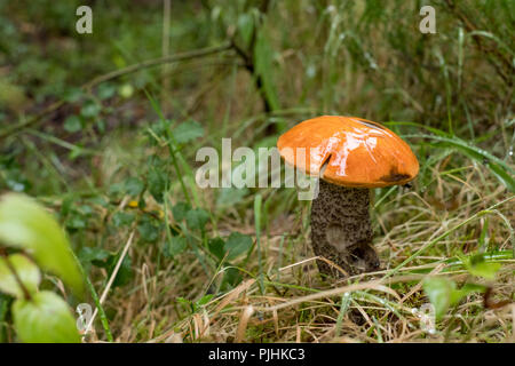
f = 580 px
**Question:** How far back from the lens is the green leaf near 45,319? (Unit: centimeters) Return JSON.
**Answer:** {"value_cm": 28.7}

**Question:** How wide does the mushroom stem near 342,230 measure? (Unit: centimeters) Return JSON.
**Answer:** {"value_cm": 4.5}

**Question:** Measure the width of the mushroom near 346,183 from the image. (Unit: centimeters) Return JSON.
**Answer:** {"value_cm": 10.8}

